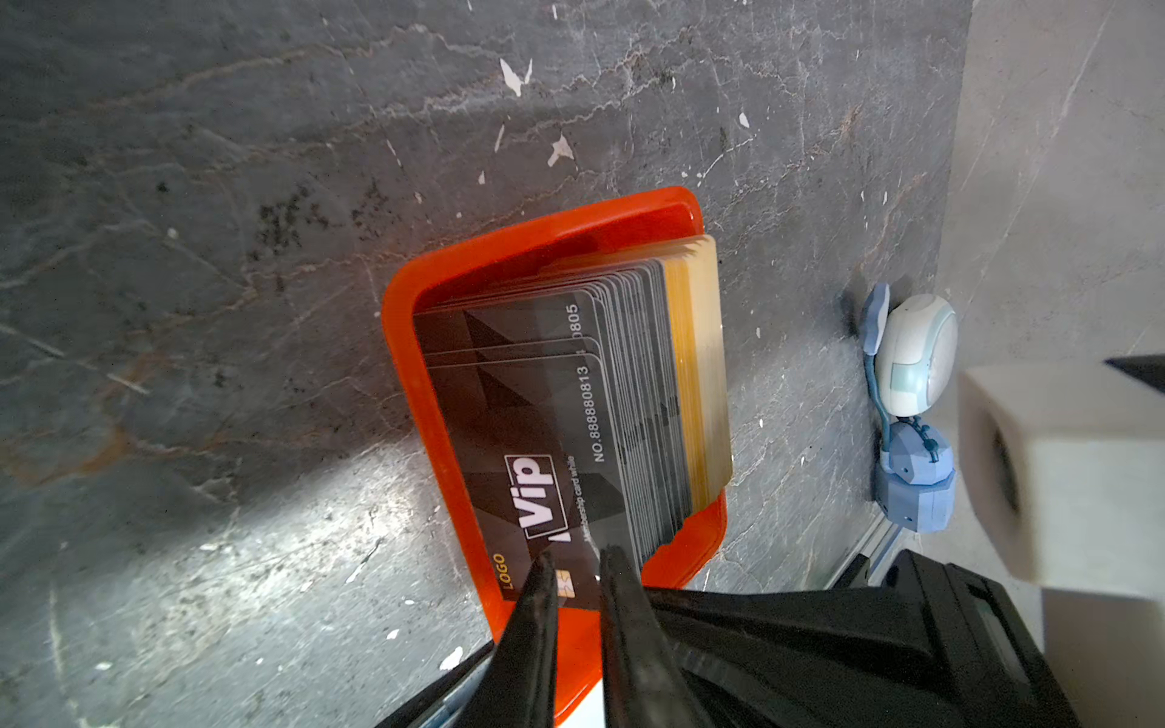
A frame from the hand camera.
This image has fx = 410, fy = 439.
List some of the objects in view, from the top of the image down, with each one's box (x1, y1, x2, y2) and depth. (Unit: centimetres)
1. white and blue device: [859, 283, 957, 533]; 34.0 cm
2. black VIP card: [425, 336, 601, 368]; 10.3 cm
3. black VIP card: [430, 353, 637, 610]; 11.7 cm

